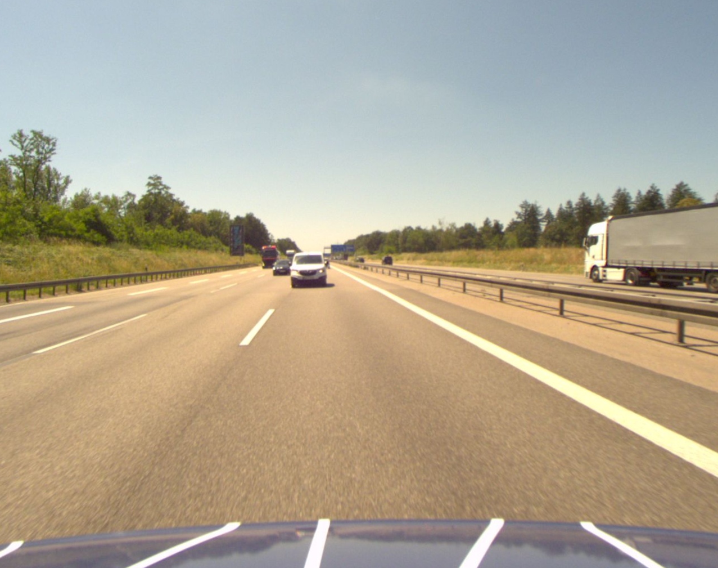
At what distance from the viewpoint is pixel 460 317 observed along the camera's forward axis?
12.4 meters

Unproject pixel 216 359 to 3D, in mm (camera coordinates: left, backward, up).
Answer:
(2411, -8416, -1252)

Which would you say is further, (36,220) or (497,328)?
(36,220)

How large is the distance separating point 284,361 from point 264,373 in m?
0.84

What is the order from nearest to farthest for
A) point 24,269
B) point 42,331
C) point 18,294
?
point 42,331 → point 18,294 → point 24,269

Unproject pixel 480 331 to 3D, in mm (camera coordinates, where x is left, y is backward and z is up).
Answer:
(-2323, -10312, -930)

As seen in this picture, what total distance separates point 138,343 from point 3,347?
9.29ft

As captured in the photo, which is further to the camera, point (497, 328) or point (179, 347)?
point (497, 328)

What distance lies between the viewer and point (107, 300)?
2123 cm

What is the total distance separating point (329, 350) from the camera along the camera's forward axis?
8980mm

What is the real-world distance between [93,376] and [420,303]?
34.2ft

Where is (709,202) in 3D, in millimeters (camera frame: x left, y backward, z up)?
(-15154, -23457, 3590)

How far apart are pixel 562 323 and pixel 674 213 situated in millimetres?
18286

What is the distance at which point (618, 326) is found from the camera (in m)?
10.8

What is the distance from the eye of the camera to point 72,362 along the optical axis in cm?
851

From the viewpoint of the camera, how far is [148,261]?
48.6 metres

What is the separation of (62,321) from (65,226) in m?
40.9

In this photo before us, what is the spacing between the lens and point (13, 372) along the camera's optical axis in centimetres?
787

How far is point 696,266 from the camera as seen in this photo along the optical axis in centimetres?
2477

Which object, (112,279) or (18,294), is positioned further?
(112,279)

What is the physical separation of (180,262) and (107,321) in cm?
4588

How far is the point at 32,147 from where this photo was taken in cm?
7154

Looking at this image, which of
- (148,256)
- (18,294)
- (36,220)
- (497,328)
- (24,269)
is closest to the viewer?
(497,328)
